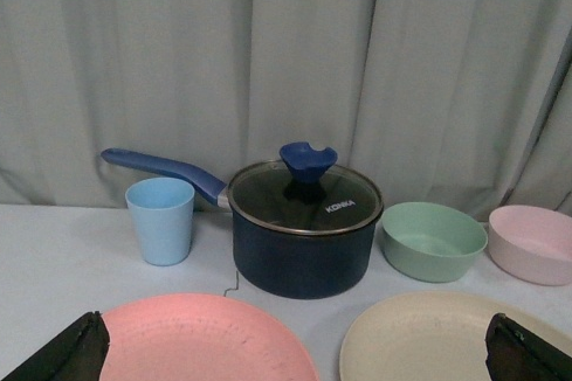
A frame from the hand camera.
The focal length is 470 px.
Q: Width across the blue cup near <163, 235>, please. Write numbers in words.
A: sixty-five millimetres
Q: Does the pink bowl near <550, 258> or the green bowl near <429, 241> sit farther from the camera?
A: the green bowl
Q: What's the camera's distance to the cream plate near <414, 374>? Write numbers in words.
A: four hundred six millimetres
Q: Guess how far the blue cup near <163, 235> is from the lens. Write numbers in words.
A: five hundred seventeen millimetres
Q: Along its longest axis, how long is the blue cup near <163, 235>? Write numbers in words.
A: one hundred two millimetres
